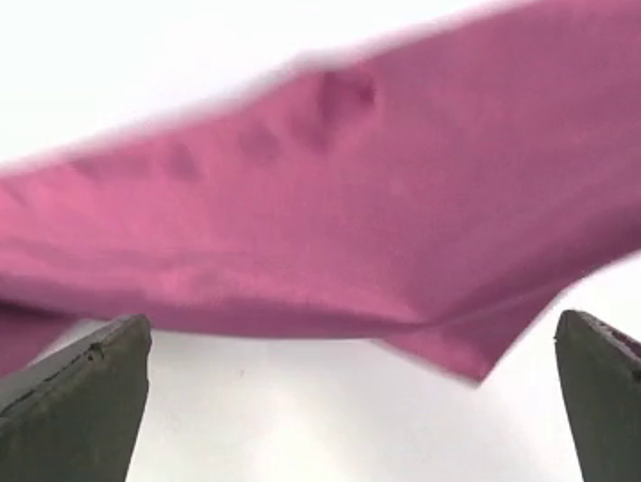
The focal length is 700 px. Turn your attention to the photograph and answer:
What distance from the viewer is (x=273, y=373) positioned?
0.318m

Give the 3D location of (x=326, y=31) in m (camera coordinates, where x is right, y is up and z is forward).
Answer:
(0.004, 0.135, 0.446)

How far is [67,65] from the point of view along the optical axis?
0.349 meters

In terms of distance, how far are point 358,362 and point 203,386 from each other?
80 millimetres

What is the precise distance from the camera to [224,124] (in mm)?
359

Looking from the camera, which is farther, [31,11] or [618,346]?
[31,11]

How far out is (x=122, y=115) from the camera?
1.143ft

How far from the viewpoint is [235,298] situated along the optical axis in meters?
0.310

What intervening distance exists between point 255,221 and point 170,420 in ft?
0.327

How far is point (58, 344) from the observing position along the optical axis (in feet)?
0.935

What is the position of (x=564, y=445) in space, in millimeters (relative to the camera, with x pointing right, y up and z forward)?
(134, -112, 369)

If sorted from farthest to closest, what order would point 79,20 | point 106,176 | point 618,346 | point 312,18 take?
point 312,18 > point 79,20 > point 106,176 > point 618,346

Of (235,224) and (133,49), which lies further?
(133,49)

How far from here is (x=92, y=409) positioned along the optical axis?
11.7 cm

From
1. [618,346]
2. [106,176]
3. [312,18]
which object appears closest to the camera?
[618,346]

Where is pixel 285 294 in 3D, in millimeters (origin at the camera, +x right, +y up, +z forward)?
(-16, -25, 318)

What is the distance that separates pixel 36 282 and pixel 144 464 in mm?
86

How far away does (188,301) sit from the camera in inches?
11.93

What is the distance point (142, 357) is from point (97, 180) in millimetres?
191

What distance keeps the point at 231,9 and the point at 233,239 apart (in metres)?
0.165

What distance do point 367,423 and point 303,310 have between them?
2.48 inches

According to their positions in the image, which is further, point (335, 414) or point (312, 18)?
point (312, 18)

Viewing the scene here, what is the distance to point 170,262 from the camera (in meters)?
0.310
